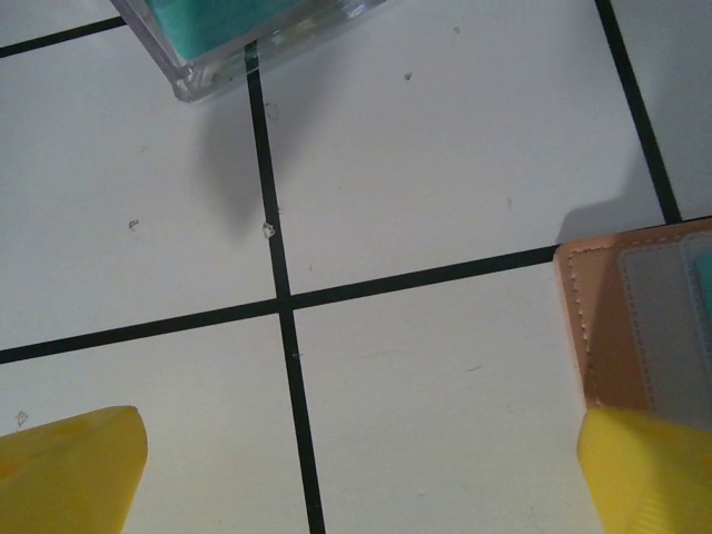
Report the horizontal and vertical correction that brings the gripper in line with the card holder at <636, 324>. In its own frame, the gripper should go toward the card holder at <636, 324> by 6.6 cm right and 1.5 cm up.
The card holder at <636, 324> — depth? Measured from the camera, the card holder at <636, 324> is 10.4 cm away.
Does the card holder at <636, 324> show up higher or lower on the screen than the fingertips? The card holder at <636, 324> is higher in the camera image.
